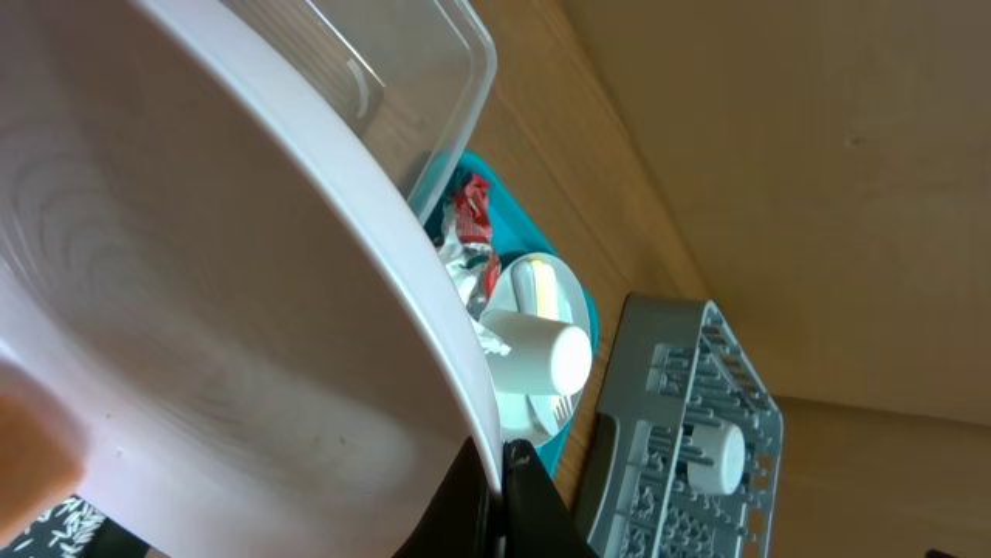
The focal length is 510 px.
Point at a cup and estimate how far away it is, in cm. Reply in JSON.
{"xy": [545, 366], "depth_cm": 39.2}
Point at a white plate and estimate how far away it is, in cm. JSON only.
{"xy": [521, 427], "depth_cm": 48.9}
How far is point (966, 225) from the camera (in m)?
0.584
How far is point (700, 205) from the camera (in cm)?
73.3
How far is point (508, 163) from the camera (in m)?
0.484
